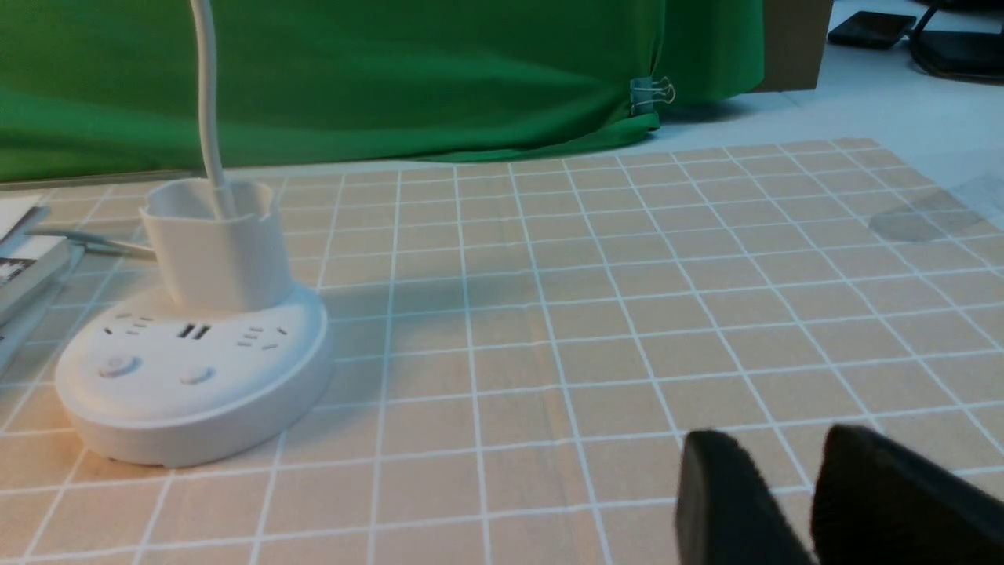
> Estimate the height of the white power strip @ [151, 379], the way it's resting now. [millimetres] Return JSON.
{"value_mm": 34}
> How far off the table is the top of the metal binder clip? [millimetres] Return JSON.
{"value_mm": 49}
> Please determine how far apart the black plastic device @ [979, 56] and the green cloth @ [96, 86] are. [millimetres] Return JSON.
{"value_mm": 921}
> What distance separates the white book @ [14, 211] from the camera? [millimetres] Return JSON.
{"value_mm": 478}
